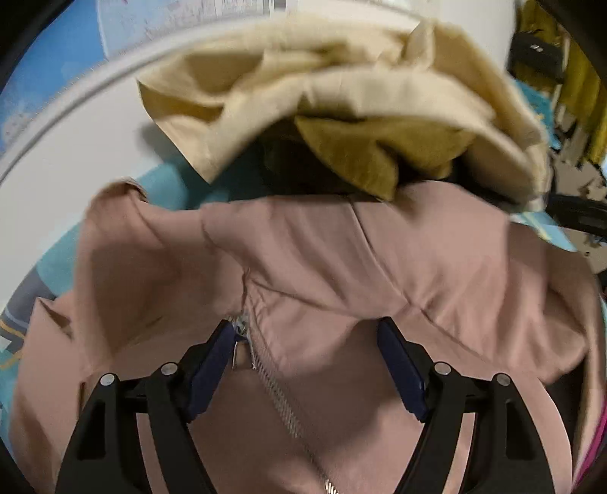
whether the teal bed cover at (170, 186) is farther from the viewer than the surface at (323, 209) Yep.
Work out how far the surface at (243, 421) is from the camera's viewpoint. 9.3 cm.
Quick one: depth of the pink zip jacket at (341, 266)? 11.6 cm.
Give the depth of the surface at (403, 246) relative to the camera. 10.8 cm.
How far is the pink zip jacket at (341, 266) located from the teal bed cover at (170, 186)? 14.4 cm.
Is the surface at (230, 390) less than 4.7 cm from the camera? Nope.
